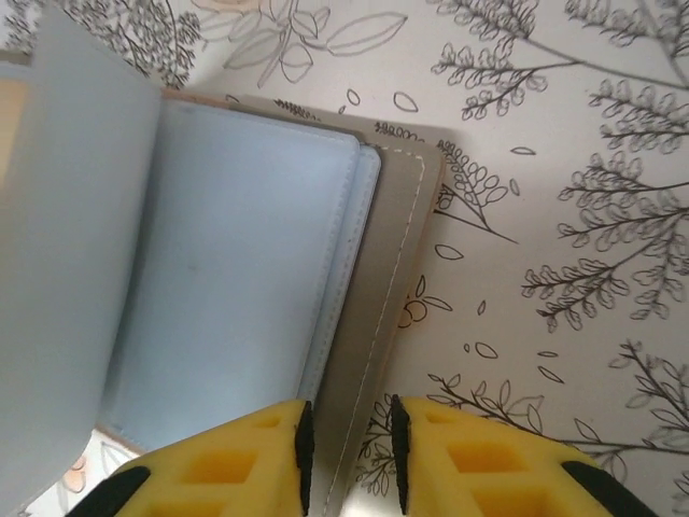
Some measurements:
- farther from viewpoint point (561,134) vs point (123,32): point (123,32)
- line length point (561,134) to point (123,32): 0.127 meters
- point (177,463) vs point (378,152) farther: point (378,152)
